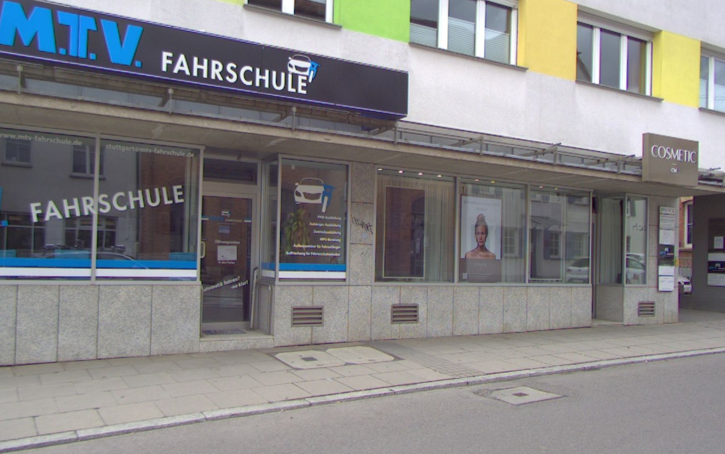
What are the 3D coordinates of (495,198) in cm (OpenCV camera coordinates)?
(242, -50, 1018)

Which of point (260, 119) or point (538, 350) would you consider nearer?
point (260, 119)

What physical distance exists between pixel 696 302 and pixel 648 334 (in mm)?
6925

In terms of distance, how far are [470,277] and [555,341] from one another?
1.79 m

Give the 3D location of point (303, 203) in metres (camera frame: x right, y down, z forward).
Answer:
(-1.06, -0.41, 9.57)

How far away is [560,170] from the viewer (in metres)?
9.32

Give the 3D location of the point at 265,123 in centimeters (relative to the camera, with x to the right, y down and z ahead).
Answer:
(-119, -121, 648)

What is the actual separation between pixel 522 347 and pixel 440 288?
157 cm

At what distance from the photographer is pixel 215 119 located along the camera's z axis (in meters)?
6.18

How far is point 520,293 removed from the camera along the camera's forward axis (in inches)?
392

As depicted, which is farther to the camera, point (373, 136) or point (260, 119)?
point (373, 136)

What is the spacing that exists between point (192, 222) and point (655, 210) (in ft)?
32.2

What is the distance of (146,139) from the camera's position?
662 centimetres

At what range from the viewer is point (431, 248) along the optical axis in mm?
9896

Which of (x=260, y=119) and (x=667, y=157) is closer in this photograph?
(x=260, y=119)

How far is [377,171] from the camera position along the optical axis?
30.6 feet

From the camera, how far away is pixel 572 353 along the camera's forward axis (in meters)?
7.89

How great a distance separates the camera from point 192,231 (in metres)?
6.91

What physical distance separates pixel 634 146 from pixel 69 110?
10481mm

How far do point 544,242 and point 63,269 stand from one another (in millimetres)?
24750

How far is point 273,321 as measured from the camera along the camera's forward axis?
7.51 metres

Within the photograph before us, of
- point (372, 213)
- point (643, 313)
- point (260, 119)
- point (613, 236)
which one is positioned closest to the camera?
point (260, 119)

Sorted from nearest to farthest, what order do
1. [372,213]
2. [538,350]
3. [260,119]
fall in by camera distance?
1. [260,119]
2. [538,350]
3. [372,213]
